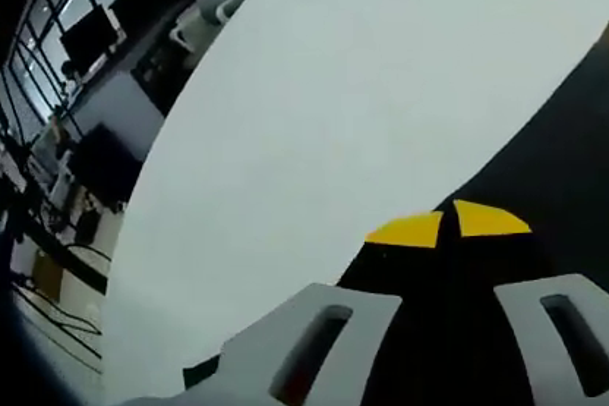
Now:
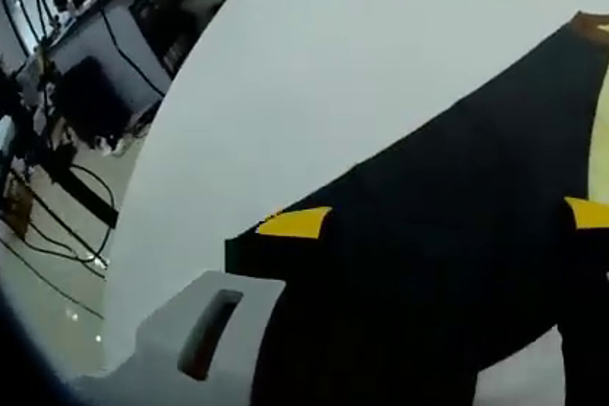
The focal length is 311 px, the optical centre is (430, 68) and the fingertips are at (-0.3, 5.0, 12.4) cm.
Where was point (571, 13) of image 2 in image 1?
[602, 26]
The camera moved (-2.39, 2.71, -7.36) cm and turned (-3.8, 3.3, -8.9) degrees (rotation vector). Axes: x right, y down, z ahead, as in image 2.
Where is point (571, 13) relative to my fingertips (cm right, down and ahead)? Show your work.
Match in image 1: (602, 26)
Lens distortion: too large to triangulate
Depth by eye ≈ 27.5 cm
Right of the camera ≈ 13.6 cm
Down from the camera ≈ -5.2 cm
Offset = (right, down, depth) − fingertips = (13.6, -5.2, 27.5) − (-0.3, 5.0, 12.4) = (13.9, -10.2, 15.1) cm
Would the fingertips close on that exact spot? no
